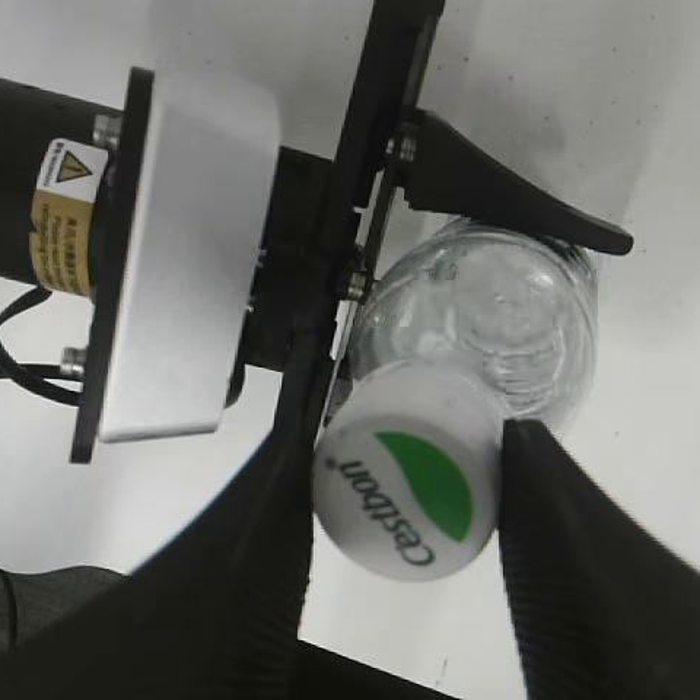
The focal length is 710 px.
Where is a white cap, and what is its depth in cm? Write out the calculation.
Pixel: (406, 495)
Edge pixels: (398, 579), (415, 364)
Apparent size = sqrt((415 - 398)^2 + (579 - 364)^2) = 216 px
Actual size ≈ 3.6 cm
Depth = focal length * actual size / apparent size = 710 * 3.6 / 216 = 11.8 cm
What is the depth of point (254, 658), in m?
0.079
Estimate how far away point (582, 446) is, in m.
0.292
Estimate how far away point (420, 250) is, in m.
0.186
